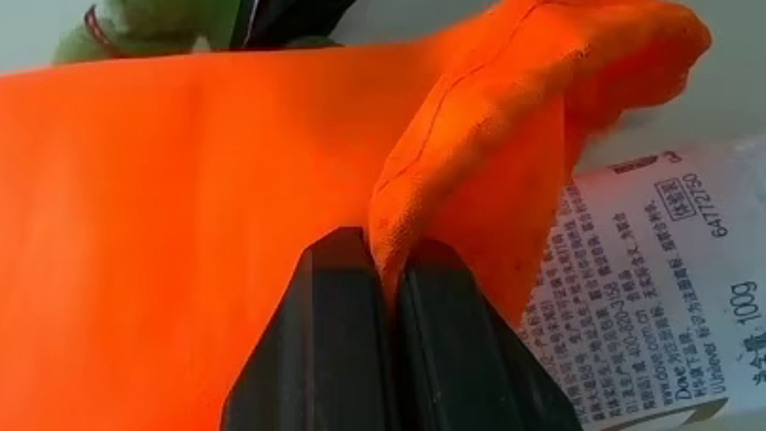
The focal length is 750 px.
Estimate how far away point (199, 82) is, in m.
0.149
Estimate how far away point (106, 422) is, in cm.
11.3
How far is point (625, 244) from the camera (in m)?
0.118
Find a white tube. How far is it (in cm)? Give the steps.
Pixel: (727, 297)
Edge pixels: (680, 149), (734, 414)
Size in pixels = √((734 - 680)² + (414 - 149)²) = 270 px
Actual size ≈ 4.3 cm
Depth = focal length × actual size / size in pixels = 750 × 4.3 / 270 = 11.9 cm
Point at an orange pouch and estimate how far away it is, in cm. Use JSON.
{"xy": [133, 310], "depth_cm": 12.0}
